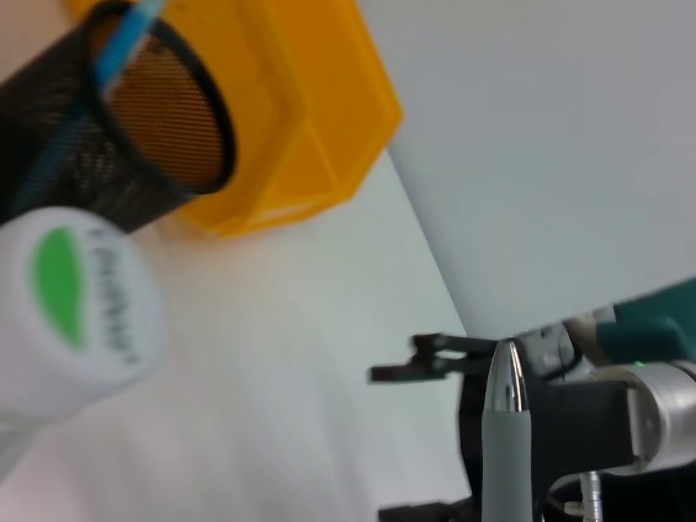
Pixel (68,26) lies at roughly 43 cm from the camera.
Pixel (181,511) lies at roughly 36 cm from the camera.
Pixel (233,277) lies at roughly 47 cm from the camera.
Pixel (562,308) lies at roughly 79 cm from the camera.
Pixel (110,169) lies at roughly 28 cm from the camera.
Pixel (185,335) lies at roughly 41 cm from the camera.
